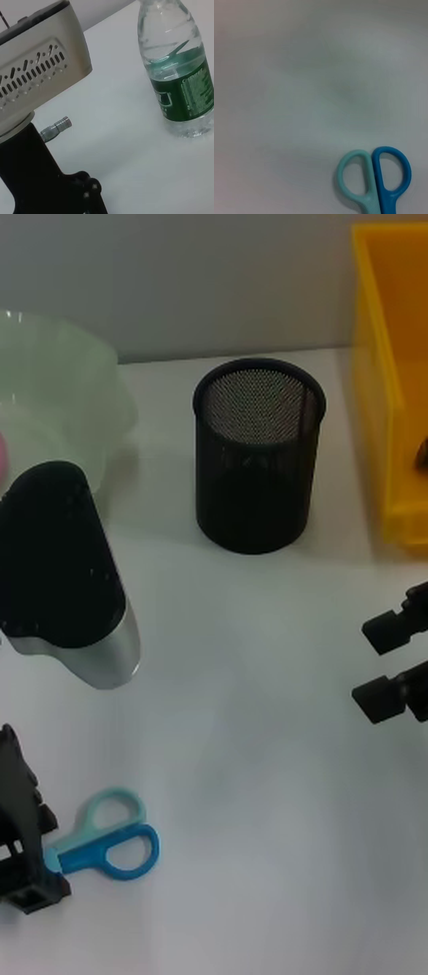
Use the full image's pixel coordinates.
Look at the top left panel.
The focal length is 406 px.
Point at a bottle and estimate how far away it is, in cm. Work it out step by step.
Location: (178, 67)
Edge pixels: (147, 73), (206, 58)
Apparent size = sqrt((206 - 147)^2 + (73 - 58)^2) = 61 px
Physical size: about 5.7 cm
Distance from the camera = focal length * physical size / apparent size = 406 * 5.7 / 61 = 37.9 cm
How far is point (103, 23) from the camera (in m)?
0.785
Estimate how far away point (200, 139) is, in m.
0.448
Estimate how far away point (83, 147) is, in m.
0.523
